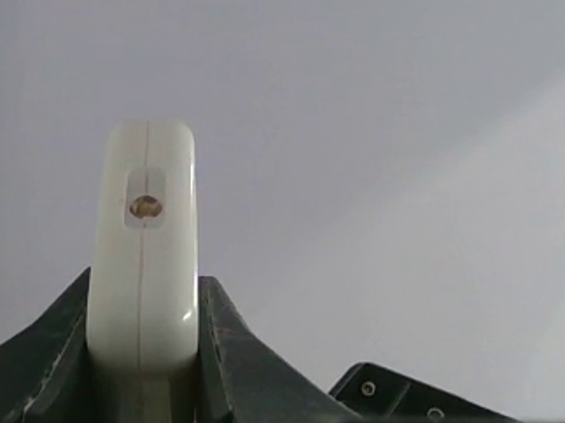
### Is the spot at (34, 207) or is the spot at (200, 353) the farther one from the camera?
the spot at (34, 207)

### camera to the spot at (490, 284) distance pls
~97.0 centimetres

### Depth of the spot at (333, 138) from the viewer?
~93.0 centimetres

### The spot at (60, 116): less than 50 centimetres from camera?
no

